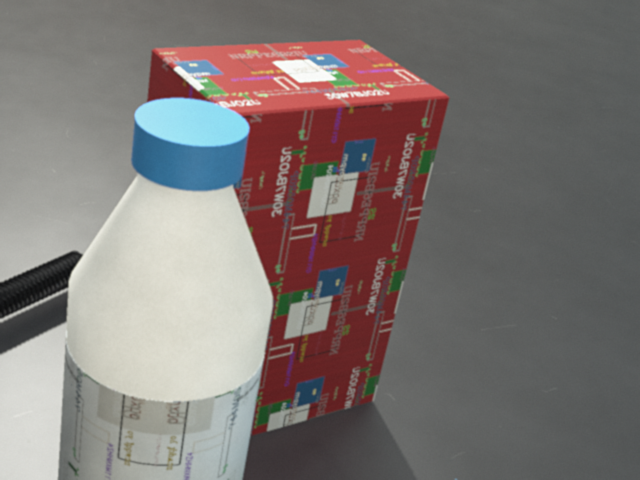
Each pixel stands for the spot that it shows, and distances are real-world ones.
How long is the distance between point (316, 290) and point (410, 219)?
0.05m

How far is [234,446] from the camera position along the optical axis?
0.30 meters

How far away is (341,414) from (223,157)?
0.22 meters

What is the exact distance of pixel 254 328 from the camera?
278 mm

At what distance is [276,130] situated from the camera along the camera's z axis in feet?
1.14

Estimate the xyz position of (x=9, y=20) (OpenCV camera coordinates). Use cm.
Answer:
(-25.1, -17.8, 81.0)

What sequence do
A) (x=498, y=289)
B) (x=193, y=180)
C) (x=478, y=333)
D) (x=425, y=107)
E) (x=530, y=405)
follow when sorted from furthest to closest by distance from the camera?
(x=498, y=289) → (x=478, y=333) → (x=530, y=405) → (x=425, y=107) → (x=193, y=180)

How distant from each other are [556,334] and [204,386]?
12.06 inches

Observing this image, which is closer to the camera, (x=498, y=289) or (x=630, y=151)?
(x=498, y=289)

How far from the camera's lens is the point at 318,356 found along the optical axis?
1.381ft

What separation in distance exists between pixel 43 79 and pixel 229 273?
0.49m

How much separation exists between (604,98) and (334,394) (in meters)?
0.56

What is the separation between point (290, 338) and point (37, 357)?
0.12 meters

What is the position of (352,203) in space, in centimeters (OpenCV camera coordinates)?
(1.3, -1.4, 38.6)

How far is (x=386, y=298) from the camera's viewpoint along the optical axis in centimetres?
42.6

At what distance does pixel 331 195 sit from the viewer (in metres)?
0.38

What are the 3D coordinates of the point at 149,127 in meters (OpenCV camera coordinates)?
(-0.044, -0.029, 0.256)

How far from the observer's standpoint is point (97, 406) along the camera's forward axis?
0.28 metres

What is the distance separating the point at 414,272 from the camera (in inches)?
22.36

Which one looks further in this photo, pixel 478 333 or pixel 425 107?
pixel 478 333

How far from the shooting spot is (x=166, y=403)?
27.4 centimetres

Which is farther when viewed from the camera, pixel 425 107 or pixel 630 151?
pixel 630 151

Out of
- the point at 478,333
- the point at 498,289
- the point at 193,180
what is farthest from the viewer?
the point at 498,289
